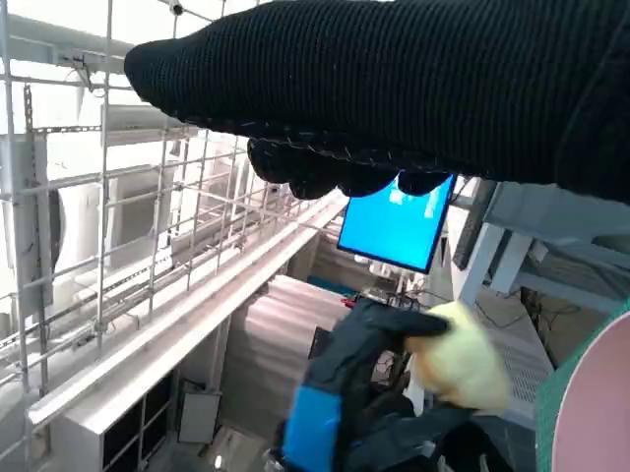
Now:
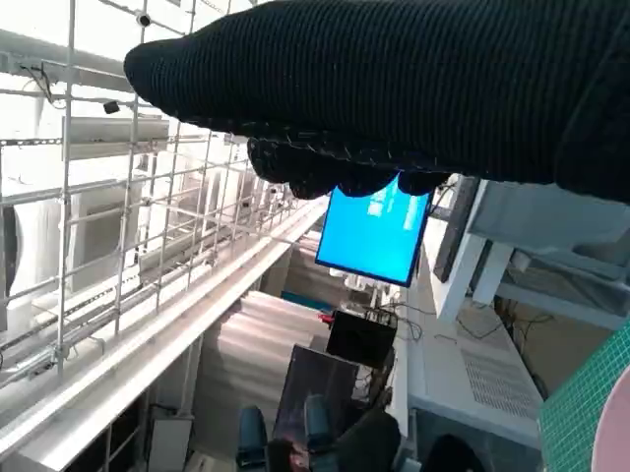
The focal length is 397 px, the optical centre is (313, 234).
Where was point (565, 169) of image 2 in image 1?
on the gripper
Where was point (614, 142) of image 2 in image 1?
on the gripper
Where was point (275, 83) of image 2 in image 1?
on the gripper
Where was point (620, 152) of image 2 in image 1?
on the gripper
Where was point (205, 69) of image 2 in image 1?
on the gripper
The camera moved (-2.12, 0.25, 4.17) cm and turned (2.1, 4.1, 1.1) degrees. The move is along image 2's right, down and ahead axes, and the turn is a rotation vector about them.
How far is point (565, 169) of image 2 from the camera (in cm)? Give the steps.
Match in image 1: it moves with the camera, so can't triangulate
Estimated depth ≈ 5.2 cm
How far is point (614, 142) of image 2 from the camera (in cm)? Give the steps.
Match in image 1: it moves with the camera, so can't triangulate
Estimated depth ≈ 4.8 cm
